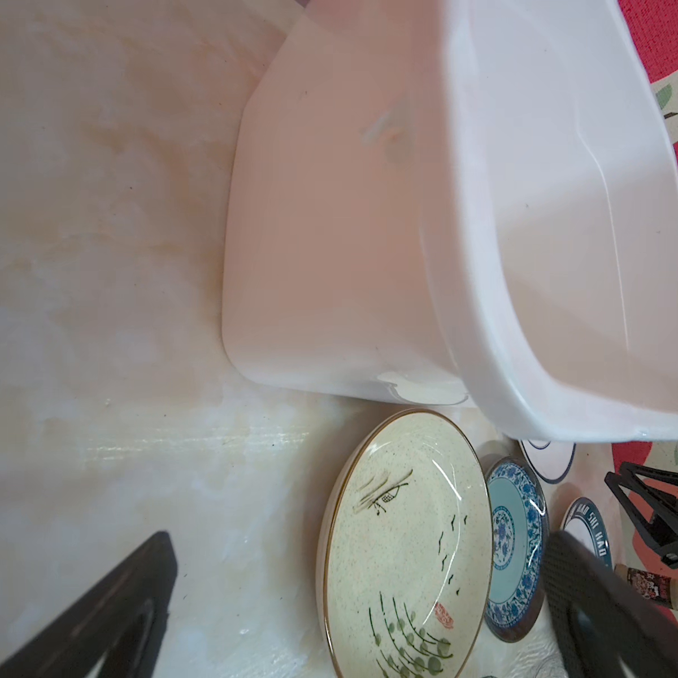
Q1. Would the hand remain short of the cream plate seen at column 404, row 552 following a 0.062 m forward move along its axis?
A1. yes

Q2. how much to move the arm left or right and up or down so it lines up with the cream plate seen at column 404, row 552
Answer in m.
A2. right 0.032 m and down 0.175 m

